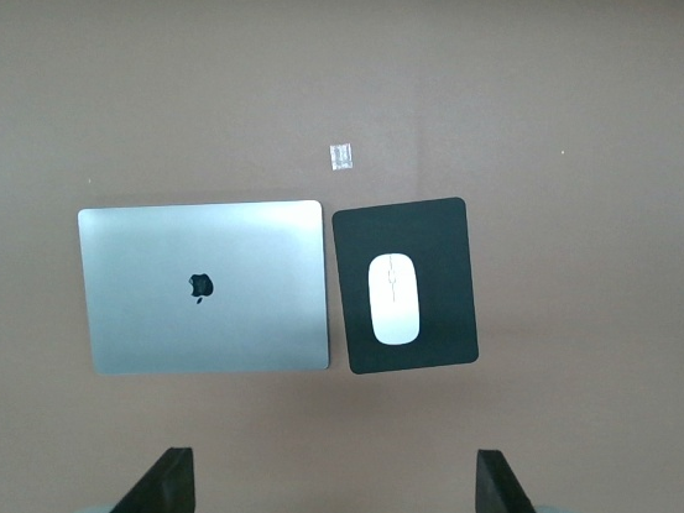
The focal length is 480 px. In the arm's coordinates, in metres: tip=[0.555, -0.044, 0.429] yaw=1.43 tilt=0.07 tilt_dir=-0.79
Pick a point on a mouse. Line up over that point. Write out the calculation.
Mouse: at (395, 298)
Where the gripper would land: (373, 278)
Gap right in the image ~ 0.026 m
Gap up in the image ~ -0.026 m
Image right, in the arm's axes = (cos(yaw), sin(yaw)) = (cos(1.43), sin(1.43)) = (0.140, 0.990)
Image up, in the arm's axes = (-sin(yaw), cos(yaw)) = (-0.990, 0.140)
Move = gap right * image right + gap up * image up = 0.026 * (0.140, 0.990) + (-0.026) * (-0.990, 0.140) = (0.029, 0.022) m
Goal = tip + move = (0.555, -0.044) + (0.029, 0.022) = (0.584, -0.022) m
Distance to move = sqrt(0.029**2 + 0.022**2) = 0.036 m
Already lined up (within 0.02 m)? 0.036 >= 0.02, so no
